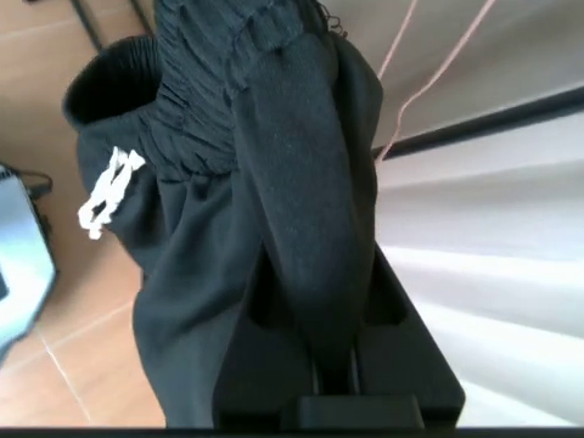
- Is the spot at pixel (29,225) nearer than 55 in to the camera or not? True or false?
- True.
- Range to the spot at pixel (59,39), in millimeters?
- Approx. 1100 mm.
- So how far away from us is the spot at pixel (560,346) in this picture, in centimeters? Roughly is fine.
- Approx. 65 cm.
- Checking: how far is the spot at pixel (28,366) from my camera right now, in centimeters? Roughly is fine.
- Approx. 105 cm.
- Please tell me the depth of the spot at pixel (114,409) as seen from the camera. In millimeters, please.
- Approx. 1150 mm.
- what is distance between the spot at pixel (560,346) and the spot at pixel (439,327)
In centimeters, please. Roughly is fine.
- Approx. 28 cm.
